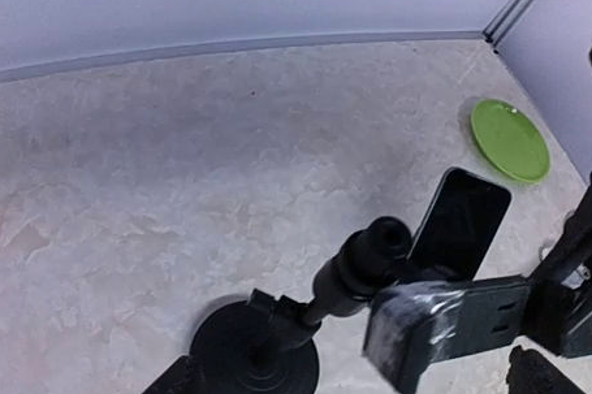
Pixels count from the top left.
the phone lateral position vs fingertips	right: 4 in
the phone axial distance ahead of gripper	11 in
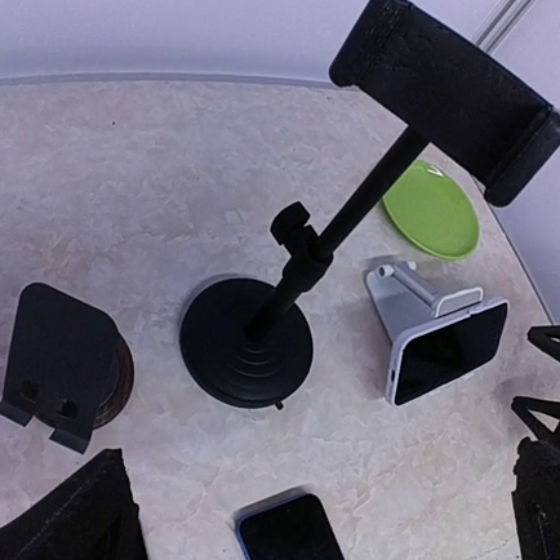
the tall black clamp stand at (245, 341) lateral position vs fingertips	left: 2 in
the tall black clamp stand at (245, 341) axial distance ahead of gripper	9 in
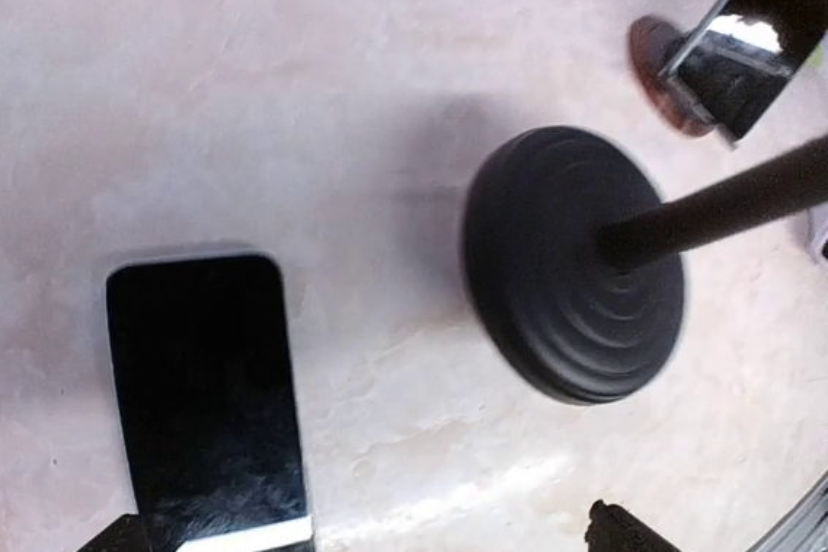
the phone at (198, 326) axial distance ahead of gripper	4 in
